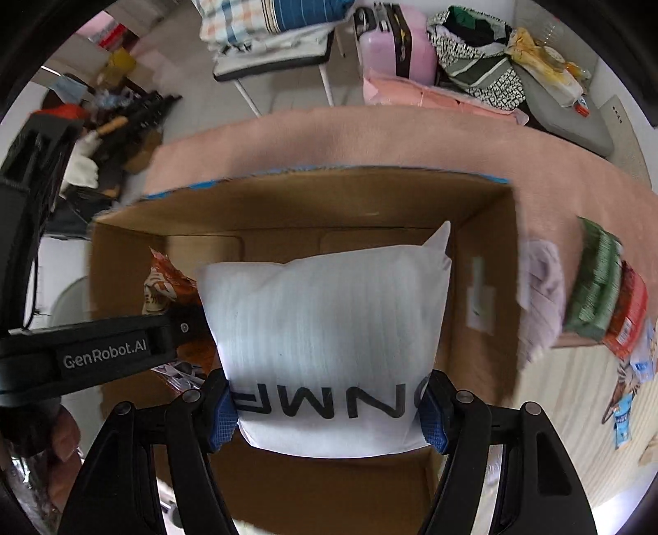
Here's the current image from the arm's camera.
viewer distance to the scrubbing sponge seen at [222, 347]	No scrubbing sponge visible
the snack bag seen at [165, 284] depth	0.13 m
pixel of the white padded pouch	[329, 321]
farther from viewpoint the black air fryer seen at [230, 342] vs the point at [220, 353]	Not in the image
